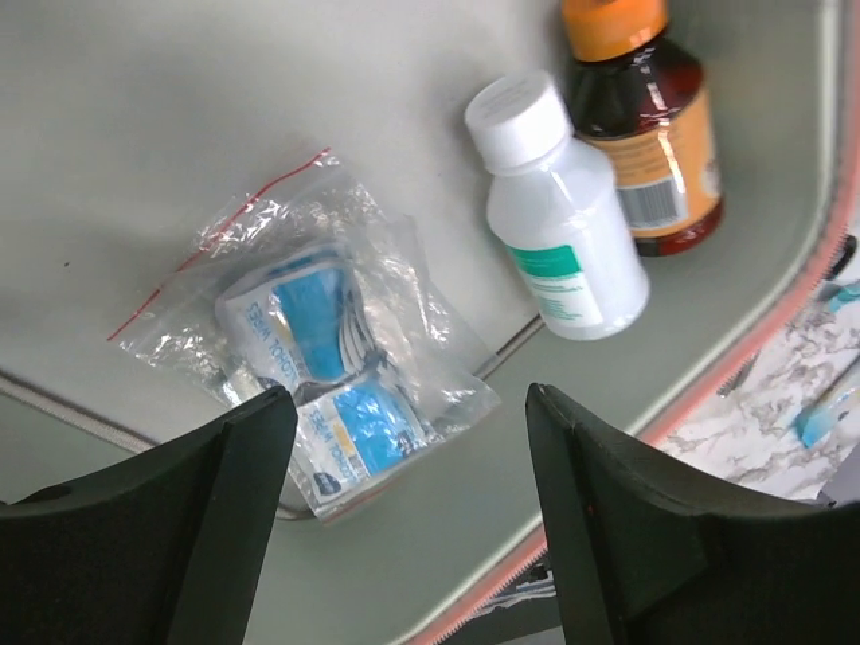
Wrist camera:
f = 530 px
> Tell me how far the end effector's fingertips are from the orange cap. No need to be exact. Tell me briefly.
Estimated at 126 mm.
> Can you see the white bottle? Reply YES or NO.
YES
